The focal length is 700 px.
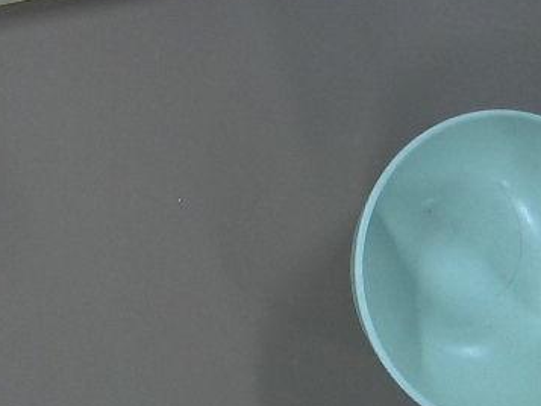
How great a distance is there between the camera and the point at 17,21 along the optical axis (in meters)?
0.318

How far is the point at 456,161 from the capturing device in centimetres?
32.6

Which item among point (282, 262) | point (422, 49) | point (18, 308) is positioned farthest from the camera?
point (422, 49)

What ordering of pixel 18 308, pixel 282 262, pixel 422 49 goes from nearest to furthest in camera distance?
1. pixel 18 308
2. pixel 282 262
3. pixel 422 49

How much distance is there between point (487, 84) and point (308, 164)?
0.103 meters

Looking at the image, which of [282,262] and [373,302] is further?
[282,262]

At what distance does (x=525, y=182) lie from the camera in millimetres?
335

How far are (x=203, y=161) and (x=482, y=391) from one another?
0.538ft

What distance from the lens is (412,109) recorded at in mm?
352

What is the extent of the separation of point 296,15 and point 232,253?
0.393ft

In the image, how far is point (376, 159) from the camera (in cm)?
34.5

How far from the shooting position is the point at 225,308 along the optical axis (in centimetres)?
32.2

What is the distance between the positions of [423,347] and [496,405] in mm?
41

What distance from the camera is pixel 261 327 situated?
1.065ft

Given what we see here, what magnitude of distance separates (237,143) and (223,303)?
0.076m

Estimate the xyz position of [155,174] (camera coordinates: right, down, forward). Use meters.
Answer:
(-0.053, -0.013, 0.323)

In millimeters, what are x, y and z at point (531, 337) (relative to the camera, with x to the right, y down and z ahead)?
(123, 64, 335)

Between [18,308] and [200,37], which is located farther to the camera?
[200,37]

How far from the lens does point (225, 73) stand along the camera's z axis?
33.5cm

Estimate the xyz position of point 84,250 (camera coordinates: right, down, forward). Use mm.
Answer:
(-84, 21, 313)

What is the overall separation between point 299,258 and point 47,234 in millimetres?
116

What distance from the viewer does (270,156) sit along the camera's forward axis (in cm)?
33.5
